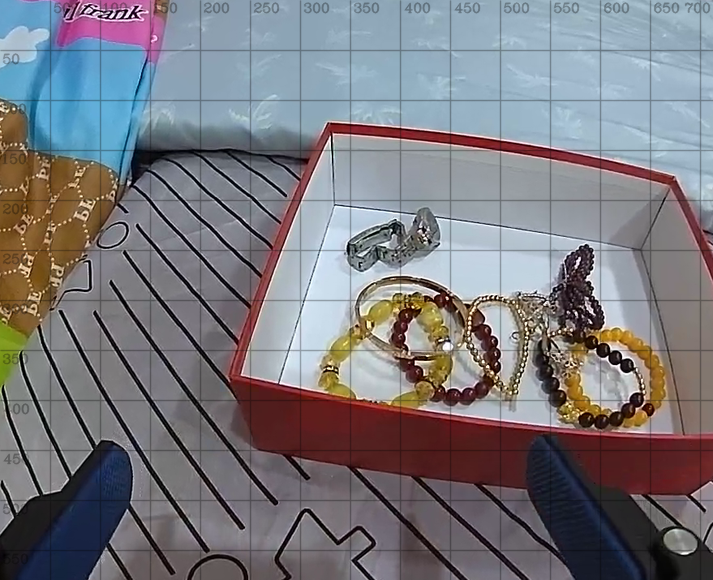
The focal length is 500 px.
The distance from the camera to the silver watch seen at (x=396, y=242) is 12.1 in.
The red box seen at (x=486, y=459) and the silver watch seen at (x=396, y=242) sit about 6.2 in from each other.
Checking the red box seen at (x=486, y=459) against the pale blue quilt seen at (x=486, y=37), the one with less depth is the red box.
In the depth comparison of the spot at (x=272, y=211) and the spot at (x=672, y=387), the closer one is the spot at (x=672, y=387).
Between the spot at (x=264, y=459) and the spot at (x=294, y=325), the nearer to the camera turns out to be the spot at (x=264, y=459).
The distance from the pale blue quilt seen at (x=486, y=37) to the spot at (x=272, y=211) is 12.7 in.
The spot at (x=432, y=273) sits 11.6 in from the camera.
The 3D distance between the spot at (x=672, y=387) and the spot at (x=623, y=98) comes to 11.6 in.
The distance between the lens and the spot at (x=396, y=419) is 6.7 in.
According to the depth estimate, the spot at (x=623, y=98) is 15.8 in from the camera.
